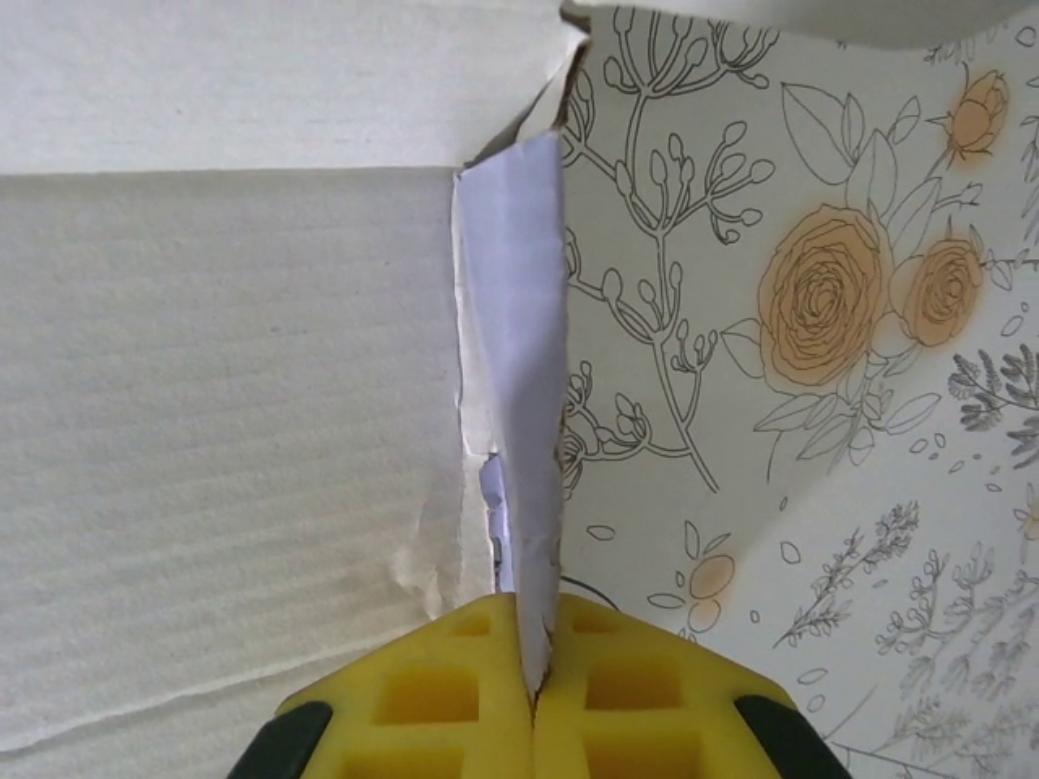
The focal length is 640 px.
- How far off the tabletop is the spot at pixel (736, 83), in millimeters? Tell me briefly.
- Measured up from the tabletop, the spot at pixel (736, 83) is at 0 millimetres.
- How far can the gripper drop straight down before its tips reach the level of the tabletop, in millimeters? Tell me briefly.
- The fingertips are 23 millimetres off the tabletop.
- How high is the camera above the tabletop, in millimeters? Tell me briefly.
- The camera is 94 millimetres above the tabletop.
